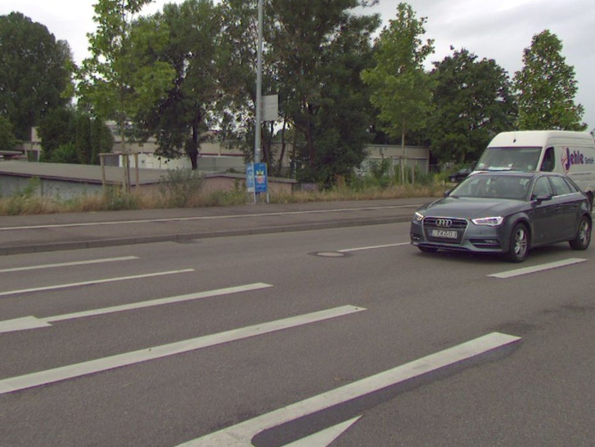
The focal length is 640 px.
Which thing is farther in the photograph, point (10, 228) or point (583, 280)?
point (10, 228)

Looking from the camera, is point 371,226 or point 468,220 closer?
point 468,220

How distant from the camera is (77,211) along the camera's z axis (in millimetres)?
15441

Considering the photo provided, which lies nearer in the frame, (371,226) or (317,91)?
(371,226)

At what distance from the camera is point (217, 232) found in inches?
527

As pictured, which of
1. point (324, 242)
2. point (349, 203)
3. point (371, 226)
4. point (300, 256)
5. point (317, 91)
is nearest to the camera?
point (300, 256)

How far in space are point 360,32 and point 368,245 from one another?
3459cm

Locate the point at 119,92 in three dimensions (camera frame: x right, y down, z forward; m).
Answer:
(-4.97, -3.50, 17.32)

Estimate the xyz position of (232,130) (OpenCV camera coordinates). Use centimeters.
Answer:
(-428, -586, 4174)

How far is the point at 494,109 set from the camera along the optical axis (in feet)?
259

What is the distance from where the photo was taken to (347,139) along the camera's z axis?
41240mm

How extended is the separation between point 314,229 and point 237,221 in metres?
1.81

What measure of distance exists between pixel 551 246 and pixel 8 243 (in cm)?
983

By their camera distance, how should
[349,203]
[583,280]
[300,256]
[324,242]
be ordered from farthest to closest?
[349,203] > [324,242] > [300,256] > [583,280]

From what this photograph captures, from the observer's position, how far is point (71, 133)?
7168 centimetres

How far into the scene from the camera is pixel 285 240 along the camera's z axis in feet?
41.8

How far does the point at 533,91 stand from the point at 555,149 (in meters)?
17.6

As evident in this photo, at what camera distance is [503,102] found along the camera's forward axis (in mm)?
81365

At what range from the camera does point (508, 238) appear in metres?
10.4

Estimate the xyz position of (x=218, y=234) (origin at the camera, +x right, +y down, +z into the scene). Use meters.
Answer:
(-1.67, 0.22, 13.38)

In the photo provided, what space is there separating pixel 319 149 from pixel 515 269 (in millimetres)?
31132

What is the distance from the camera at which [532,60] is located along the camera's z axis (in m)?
35.7

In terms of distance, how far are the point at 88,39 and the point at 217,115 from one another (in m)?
24.1
